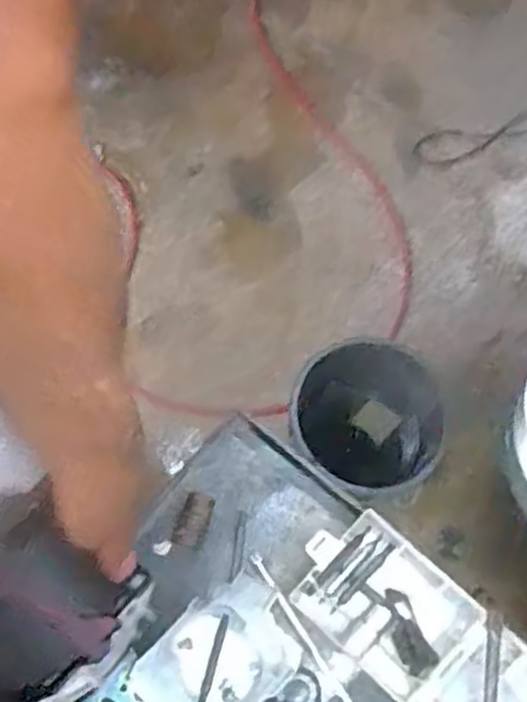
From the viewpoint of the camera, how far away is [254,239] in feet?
5.236

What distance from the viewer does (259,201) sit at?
1.622 m

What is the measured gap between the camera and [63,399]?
220mm

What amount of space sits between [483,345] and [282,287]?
395 millimetres

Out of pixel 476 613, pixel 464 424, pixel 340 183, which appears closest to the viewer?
pixel 476 613

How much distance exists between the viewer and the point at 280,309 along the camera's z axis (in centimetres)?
155.7

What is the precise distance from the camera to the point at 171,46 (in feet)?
5.988

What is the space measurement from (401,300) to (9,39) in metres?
1.354

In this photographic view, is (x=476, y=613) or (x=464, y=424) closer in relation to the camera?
(x=476, y=613)

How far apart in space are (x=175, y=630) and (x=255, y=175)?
1.245 metres

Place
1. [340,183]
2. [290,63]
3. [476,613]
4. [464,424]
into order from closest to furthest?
[476,613], [464,424], [340,183], [290,63]

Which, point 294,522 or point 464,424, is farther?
point 464,424

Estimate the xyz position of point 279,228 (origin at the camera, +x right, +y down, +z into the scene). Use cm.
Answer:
(3.0, -24.1, 160.6)

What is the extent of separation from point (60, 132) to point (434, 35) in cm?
164.1

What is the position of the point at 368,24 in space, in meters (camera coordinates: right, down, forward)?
(0.224, -0.705, 1.825)

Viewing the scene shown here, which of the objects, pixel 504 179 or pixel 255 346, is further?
pixel 504 179

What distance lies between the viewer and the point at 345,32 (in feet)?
6.019

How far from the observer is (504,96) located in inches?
68.84

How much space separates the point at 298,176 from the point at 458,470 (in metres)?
0.665

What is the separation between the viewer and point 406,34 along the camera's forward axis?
1775 mm

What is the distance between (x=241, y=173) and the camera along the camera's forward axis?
164.4 cm

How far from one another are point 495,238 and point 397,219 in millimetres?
199

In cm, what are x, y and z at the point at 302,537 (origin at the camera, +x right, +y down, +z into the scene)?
(2.8, 13.4, 55.5)
